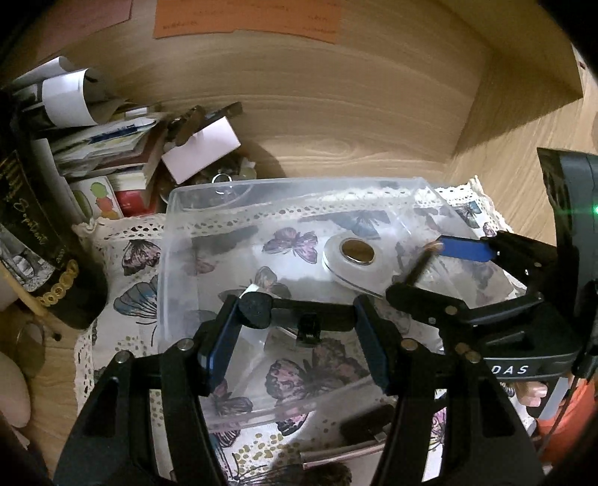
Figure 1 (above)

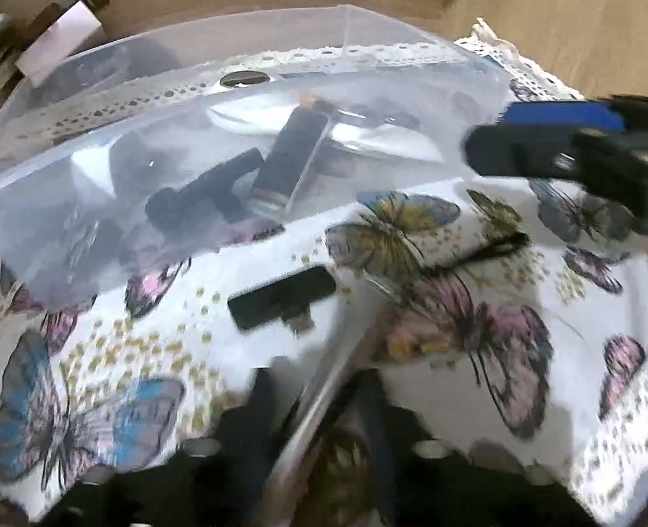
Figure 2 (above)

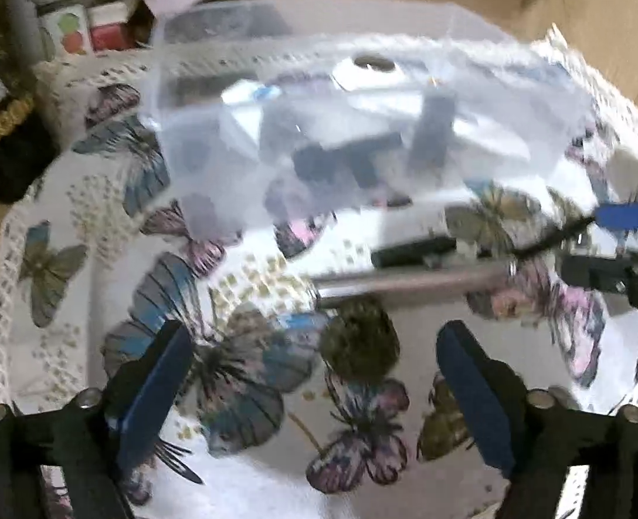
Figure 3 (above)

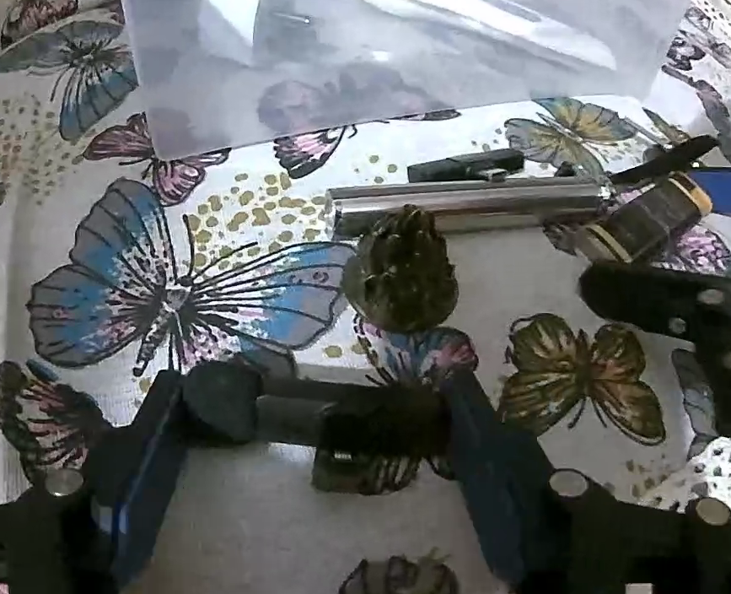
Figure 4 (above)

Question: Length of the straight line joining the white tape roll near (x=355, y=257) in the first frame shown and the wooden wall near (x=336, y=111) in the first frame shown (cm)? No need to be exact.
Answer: Approximately 21 centimetres

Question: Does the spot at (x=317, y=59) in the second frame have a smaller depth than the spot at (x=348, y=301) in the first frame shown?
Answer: No

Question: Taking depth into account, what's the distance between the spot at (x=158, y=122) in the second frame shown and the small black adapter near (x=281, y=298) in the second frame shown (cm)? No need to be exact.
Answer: Approximately 8 centimetres

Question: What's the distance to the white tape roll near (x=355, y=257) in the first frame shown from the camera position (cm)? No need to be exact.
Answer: Approximately 18 centimetres

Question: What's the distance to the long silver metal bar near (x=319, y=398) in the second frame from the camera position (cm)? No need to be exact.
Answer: Approximately 11 centimetres

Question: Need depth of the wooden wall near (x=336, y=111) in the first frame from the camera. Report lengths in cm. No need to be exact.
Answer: Approximately 27 centimetres

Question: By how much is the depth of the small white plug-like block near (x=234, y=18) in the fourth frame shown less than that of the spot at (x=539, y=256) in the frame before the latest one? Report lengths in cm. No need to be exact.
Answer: 5 centimetres

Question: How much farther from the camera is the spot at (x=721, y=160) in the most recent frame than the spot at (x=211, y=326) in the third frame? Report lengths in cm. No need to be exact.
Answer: 7 centimetres

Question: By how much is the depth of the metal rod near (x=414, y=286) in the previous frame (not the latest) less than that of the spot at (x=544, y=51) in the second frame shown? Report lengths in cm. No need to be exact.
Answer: 15 centimetres

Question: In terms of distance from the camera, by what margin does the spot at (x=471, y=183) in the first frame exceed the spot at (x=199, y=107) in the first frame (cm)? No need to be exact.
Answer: Approximately 16 centimetres

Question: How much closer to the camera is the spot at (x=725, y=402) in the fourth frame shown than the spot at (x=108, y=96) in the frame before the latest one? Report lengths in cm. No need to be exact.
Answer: 12 centimetres

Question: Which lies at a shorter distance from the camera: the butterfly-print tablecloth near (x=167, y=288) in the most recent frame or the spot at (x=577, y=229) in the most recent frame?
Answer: The butterfly-print tablecloth near (x=167, y=288) in the most recent frame

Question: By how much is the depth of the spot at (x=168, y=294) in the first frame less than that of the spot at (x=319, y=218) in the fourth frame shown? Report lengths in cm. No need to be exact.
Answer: 6 centimetres

